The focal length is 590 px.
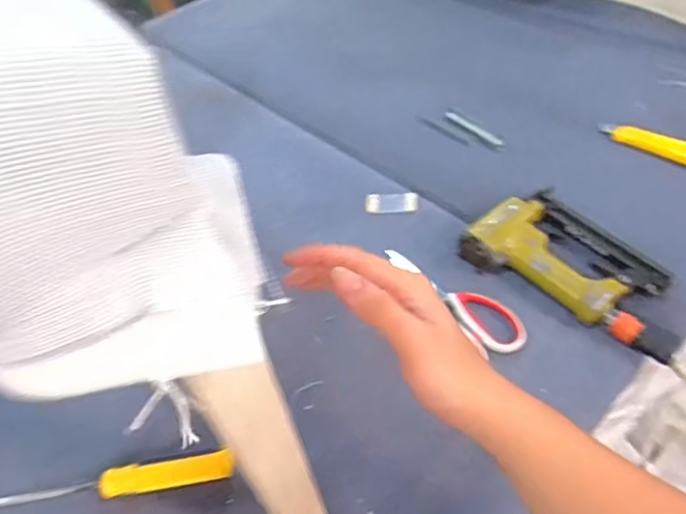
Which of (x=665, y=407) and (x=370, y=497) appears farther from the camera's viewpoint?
(x=665, y=407)

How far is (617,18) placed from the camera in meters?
0.891

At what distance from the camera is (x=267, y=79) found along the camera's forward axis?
1013mm

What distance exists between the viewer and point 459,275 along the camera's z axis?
680 millimetres

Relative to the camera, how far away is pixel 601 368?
574mm

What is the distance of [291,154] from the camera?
0.851 meters

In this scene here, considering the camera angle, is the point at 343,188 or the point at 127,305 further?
the point at 343,188

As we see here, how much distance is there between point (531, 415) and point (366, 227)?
41.8 cm

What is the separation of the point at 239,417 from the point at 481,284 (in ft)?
1.348

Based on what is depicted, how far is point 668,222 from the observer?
740 mm

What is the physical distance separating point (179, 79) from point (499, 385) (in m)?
0.810

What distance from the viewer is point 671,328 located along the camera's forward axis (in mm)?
584

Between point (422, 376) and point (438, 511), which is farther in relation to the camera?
point (438, 511)

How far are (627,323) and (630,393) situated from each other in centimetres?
7.3

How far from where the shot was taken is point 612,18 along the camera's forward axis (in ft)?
2.948

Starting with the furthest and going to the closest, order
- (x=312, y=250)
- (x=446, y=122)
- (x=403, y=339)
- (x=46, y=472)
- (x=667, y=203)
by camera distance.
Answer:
(x=446, y=122) → (x=667, y=203) → (x=46, y=472) → (x=312, y=250) → (x=403, y=339)

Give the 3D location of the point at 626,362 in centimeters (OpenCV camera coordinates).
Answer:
(28.4, 10.6, 57.6)

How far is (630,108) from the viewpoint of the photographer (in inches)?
31.51

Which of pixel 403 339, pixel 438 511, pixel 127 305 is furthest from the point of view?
pixel 438 511

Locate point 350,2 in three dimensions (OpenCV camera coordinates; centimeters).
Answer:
(1.6, -51.9, 120.6)

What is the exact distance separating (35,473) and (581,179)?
71.9cm

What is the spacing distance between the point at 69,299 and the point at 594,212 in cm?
70.9

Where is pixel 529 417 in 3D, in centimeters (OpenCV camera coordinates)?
(11.4, 9.9, 35.6)
